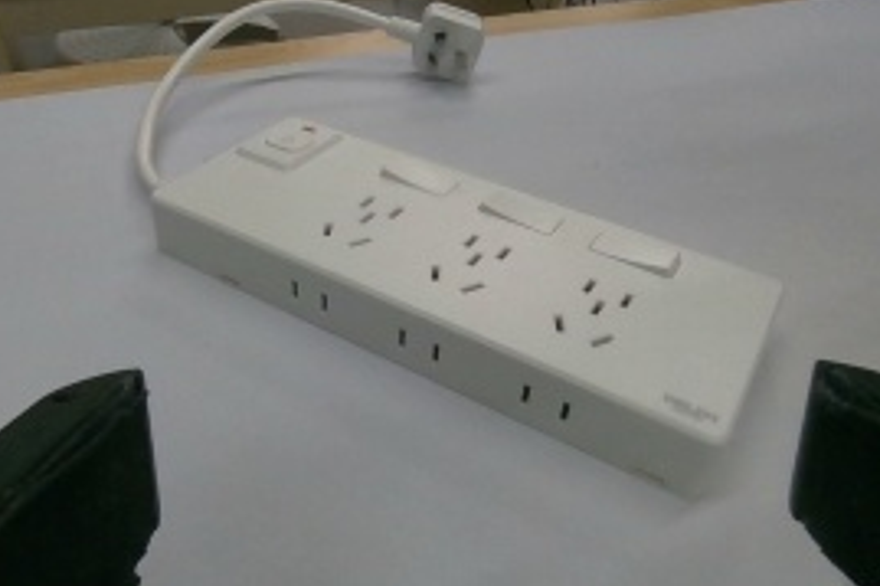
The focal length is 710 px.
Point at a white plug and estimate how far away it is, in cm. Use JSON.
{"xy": [449, 40], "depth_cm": 39.0}
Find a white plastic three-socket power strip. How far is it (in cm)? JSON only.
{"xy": [583, 325], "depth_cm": 21.6}
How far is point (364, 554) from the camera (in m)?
0.18
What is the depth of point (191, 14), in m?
1.34
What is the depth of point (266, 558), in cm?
18.1
